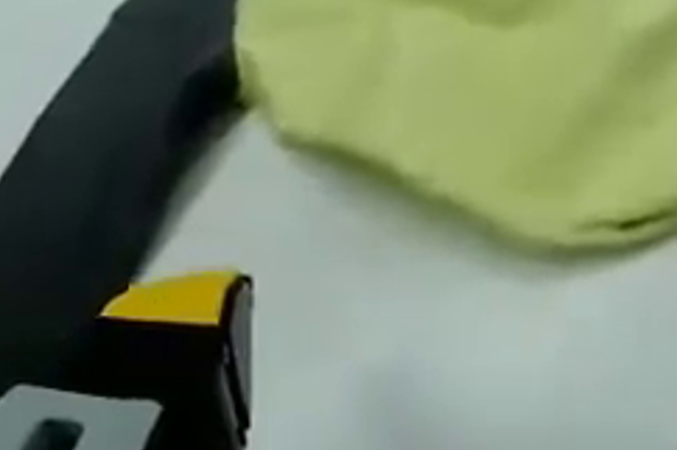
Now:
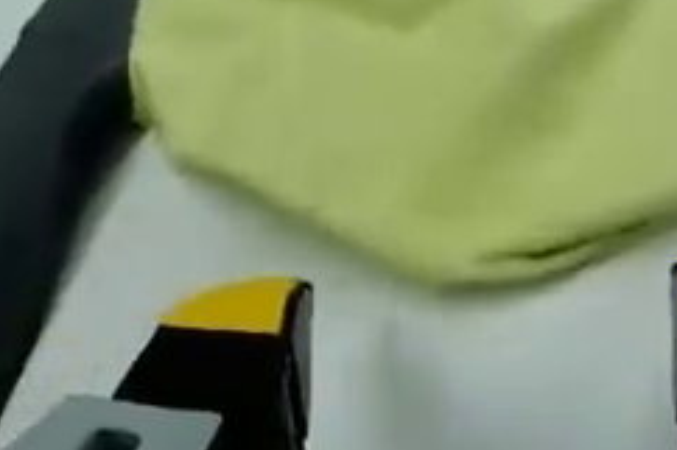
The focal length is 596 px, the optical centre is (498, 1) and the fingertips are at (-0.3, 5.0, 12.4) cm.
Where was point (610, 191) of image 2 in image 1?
out of view
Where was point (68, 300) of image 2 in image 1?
[157, 265]
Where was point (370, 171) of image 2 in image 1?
[474, 152]
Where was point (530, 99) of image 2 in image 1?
[619, 93]
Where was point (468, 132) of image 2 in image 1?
[565, 120]
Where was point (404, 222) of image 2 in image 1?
[506, 196]
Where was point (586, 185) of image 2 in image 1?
[668, 168]
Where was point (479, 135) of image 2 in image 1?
[574, 123]
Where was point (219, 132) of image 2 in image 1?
[328, 112]
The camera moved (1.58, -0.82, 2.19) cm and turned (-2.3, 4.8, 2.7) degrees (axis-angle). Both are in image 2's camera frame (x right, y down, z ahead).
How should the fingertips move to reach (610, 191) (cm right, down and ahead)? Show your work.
Same point in image 1: out of view, so can't triangulate
Depth ≈ 15.1 cm
Right of the camera ≈ 3.0 cm
Down from the camera ≈ 5.1 cm
From the fingertips = (right, down, depth) - fingertips = (3.0, 5.1, 15.1) - (-0.3, 5.0, 12.4) = (3.3, 0.1, 2.7) cm
Between the fingers? no
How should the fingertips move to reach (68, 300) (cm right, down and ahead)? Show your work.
Same point in image 1: (157, 265)
Lens distortion: too large to triangulate
Depth ≈ 14.4 cm
Right of the camera ≈ -14.7 cm
Down from the camera ≈ 10.2 cm
From the fingertips = (right, down, depth) - fingertips = (-14.7, 10.2, 14.4) - (-0.3, 5.0, 12.4) = (-14.4, 5.2, 2.0) cm
Between the fingers? no
